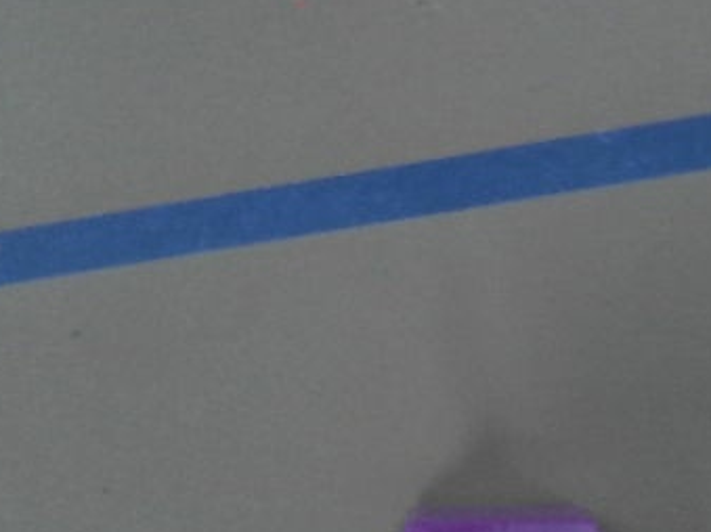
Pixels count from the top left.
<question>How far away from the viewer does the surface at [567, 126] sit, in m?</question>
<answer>~0.184 m.</answer>
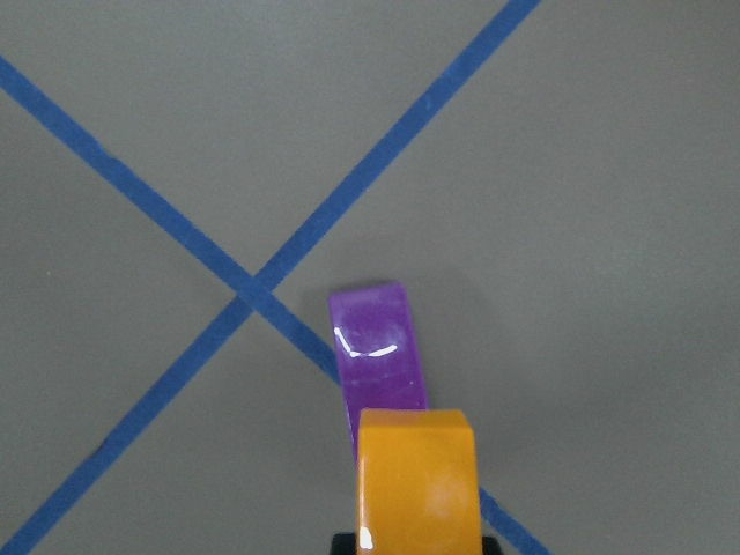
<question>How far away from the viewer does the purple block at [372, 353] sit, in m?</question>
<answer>~0.205 m.</answer>
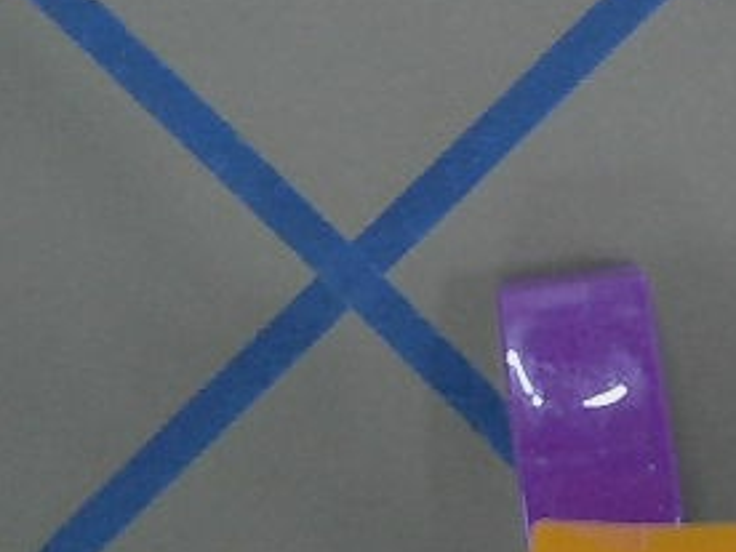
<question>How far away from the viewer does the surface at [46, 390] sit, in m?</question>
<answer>~0.284 m.</answer>
